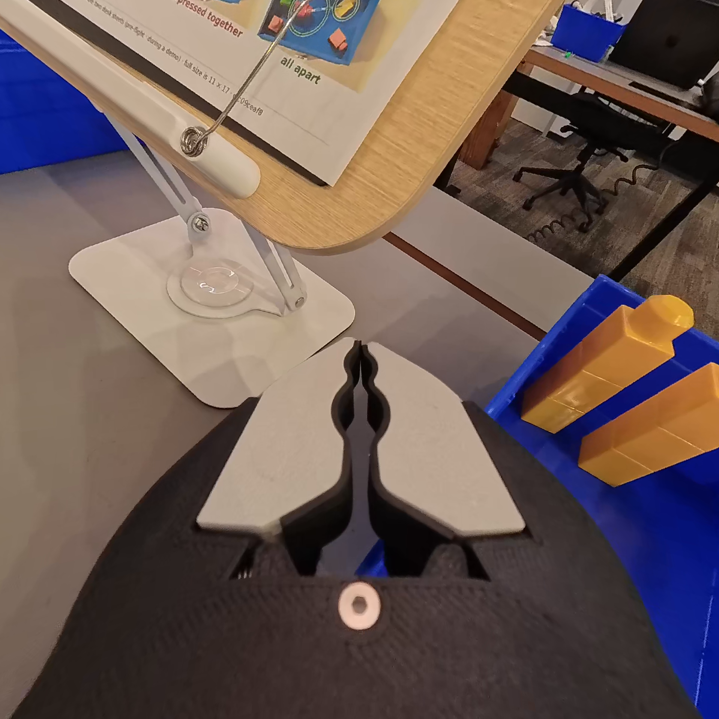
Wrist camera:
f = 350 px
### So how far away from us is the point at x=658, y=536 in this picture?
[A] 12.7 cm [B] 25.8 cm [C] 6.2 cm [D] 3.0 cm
B

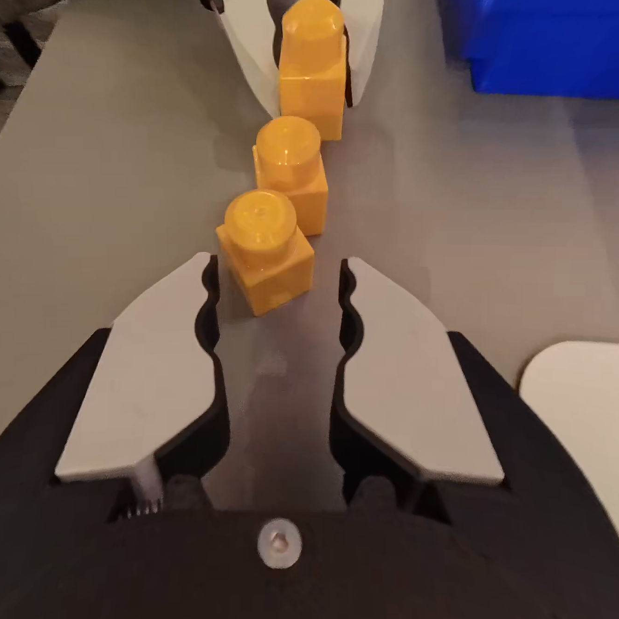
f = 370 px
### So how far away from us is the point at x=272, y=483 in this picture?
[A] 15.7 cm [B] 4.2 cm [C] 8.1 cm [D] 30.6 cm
A

